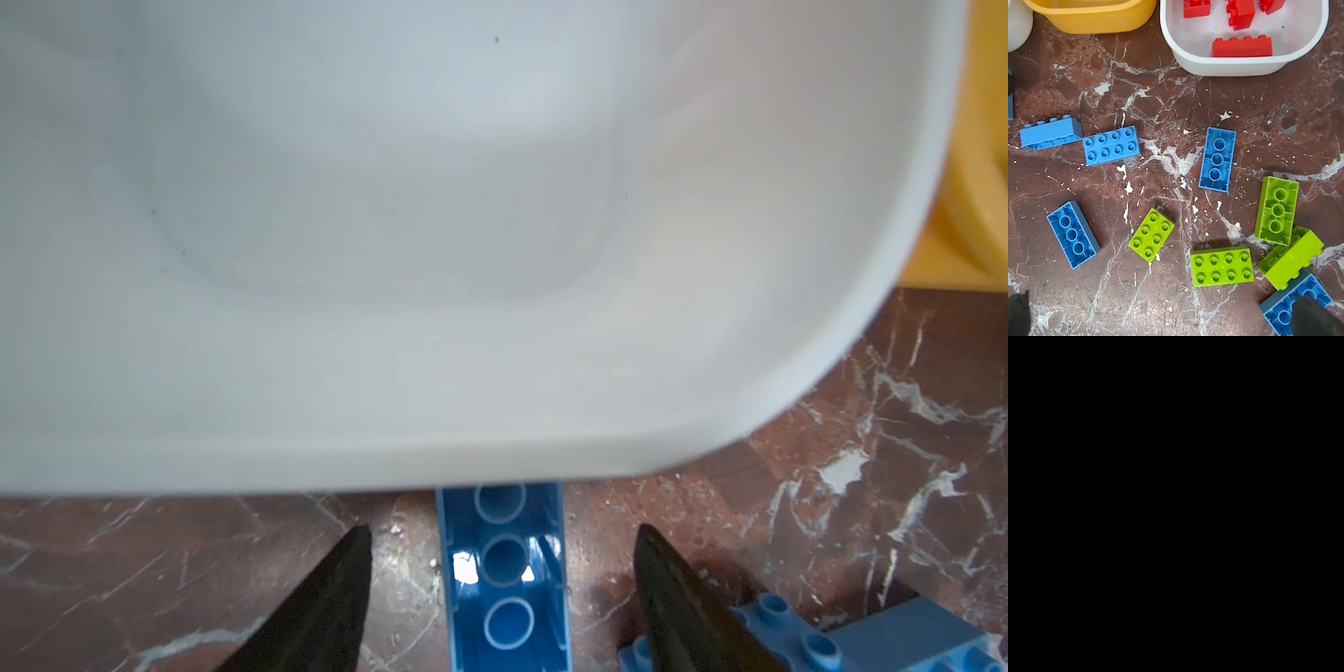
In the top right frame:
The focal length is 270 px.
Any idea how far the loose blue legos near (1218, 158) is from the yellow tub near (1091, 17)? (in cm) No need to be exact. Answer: 20 centimeters.
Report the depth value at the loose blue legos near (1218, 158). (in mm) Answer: 304 millimeters.
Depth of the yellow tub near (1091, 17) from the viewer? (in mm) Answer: 298 millimeters.
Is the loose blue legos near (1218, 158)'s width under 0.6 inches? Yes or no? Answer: No.
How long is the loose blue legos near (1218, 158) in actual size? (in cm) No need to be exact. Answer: 6 centimeters.
